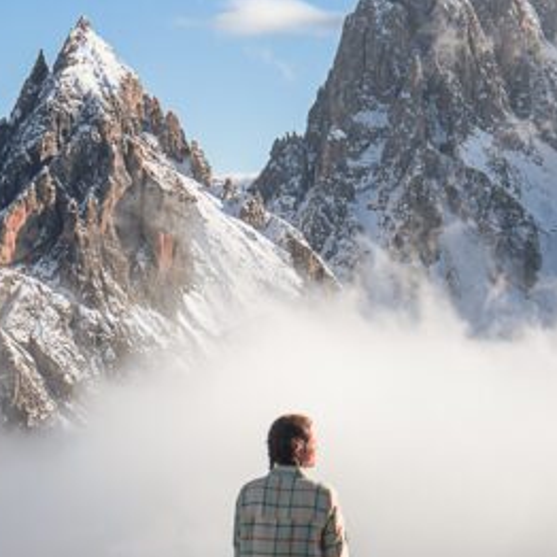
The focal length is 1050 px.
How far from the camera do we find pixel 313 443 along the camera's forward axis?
11.6 meters

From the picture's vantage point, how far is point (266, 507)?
11.3 m

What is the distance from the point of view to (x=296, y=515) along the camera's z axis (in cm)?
1120

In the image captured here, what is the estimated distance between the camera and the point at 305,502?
11.2 metres

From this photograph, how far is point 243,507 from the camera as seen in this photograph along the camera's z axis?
37.3 ft
